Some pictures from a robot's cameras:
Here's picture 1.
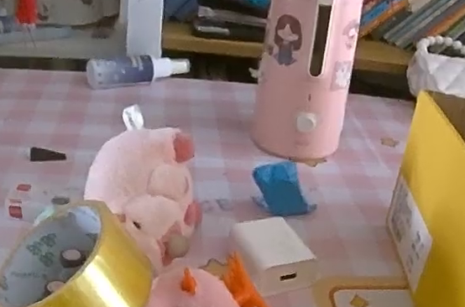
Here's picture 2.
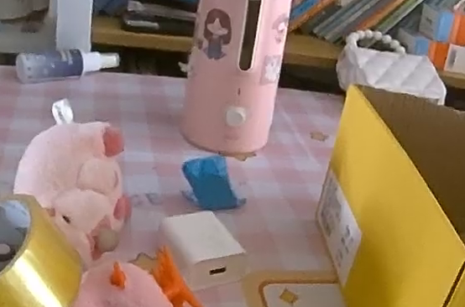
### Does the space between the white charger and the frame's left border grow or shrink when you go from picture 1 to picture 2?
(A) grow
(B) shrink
(B)

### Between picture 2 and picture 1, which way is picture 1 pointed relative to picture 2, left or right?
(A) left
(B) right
(A)

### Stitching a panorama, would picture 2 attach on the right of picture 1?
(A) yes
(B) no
(A)

